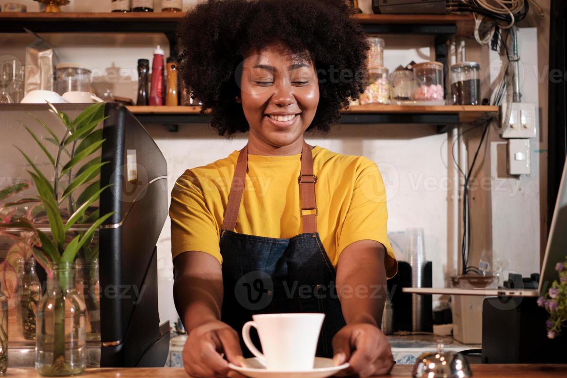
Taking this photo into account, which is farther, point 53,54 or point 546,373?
point 53,54

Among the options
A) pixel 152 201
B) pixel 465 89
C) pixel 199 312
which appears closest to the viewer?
pixel 199 312

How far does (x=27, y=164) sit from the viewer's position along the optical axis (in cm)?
119

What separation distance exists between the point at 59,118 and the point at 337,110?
31.3 inches

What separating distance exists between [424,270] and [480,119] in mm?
692

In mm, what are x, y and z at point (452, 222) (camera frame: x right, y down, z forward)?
(747, 147, 2811)

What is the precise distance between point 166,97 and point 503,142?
1440 millimetres

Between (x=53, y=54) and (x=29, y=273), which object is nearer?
(x=29, y=273)

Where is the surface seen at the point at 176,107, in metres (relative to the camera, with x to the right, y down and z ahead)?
(-0.43, -0.33, 2.58)

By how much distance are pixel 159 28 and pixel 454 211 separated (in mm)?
1493

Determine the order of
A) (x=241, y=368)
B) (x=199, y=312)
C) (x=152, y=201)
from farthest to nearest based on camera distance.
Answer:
(x=152, y=201) → (x=199, y=312) → (x=241, y=368)

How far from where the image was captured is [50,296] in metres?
0.90

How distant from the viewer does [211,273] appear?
4.14 feet

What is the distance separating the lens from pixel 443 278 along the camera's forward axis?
9.16ft

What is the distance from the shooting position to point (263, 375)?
0.77 meters

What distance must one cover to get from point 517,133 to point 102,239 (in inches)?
81.6

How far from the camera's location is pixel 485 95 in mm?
2781

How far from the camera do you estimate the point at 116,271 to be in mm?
1113

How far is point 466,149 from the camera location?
111 inches

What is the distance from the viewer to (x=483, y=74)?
2.78 meters

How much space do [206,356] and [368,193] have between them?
643 millimetres

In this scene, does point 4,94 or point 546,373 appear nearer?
point 546,373

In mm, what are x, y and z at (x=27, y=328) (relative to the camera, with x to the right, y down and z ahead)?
(-449, 244, 1116)
